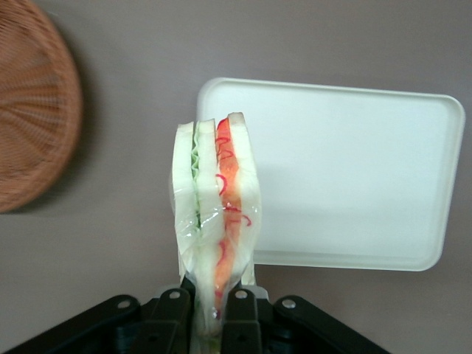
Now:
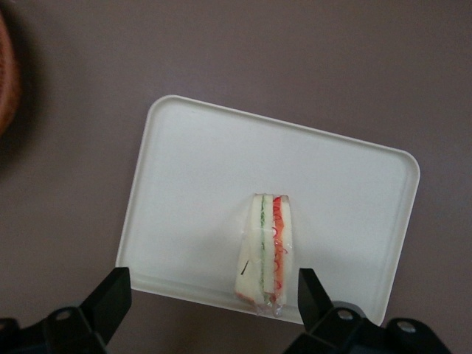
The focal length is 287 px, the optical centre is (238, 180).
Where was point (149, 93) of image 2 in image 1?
[194, 80]
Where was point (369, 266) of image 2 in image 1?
[421, 209]
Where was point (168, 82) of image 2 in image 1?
[211, 66]
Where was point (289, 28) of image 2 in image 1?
out of view
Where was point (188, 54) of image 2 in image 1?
[225, 35]
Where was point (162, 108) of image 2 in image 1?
[210, 92]
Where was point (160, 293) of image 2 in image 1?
hidden
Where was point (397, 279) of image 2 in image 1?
[449, 217]
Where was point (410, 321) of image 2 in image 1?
on the gripper
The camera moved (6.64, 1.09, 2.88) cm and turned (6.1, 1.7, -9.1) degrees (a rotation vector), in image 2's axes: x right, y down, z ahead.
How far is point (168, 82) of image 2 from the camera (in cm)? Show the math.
Match in image 1: (211, 66)
Lens distortion: small
With the camera's turn undone = (211, 66) rotated by (-6.1, -1.7, 9.1) degrees = (219, 96)
Disparity in x = 219 − 168 = 51 px
Pixels from centre = 219 − 238 = -19 px
Depth = (focal length × move right − pixels from centre × move ahead) / disparity = (287 × 6.64 − (-19) × 2.88) / 51 = (1905.68 − (-54.72)) / 51 = 1960.4 / 51 = 38.4 cm
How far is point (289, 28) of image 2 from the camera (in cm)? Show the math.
Match in image 1: out of view, so can't triangulate
Depth by eye ≈ 38.5 cm
